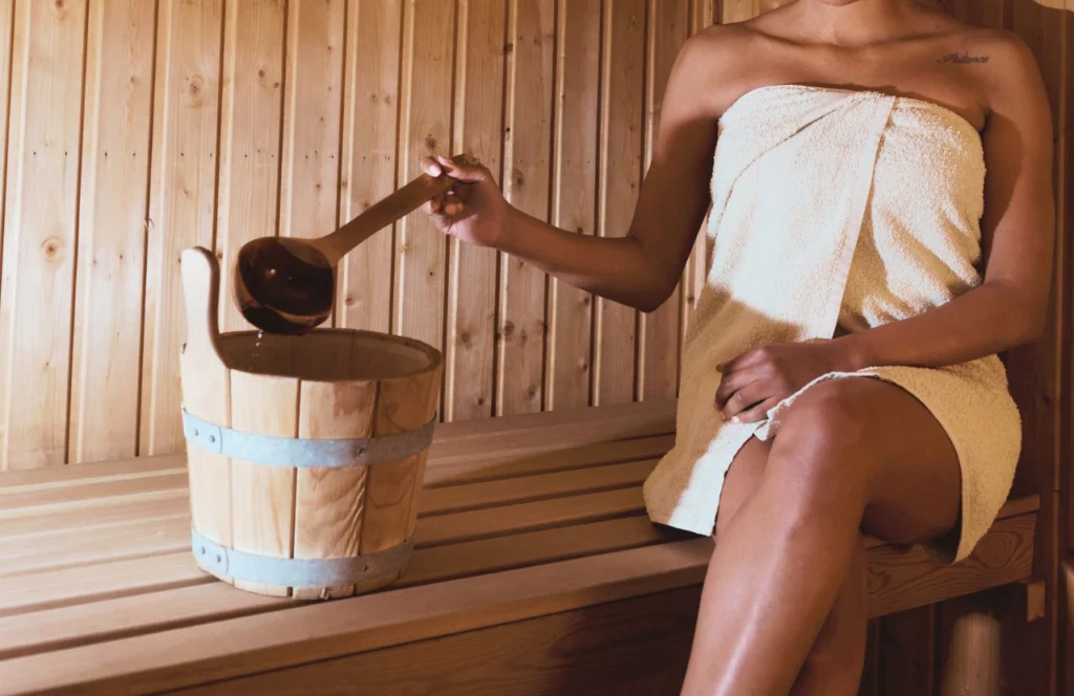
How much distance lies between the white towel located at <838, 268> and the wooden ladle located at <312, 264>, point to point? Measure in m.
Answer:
~0.57m
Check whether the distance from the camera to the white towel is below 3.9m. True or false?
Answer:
true
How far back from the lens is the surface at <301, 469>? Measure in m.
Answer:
~1.49m
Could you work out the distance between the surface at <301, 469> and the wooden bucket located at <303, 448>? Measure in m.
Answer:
~0.02m
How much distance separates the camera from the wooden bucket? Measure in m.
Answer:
~1.49m
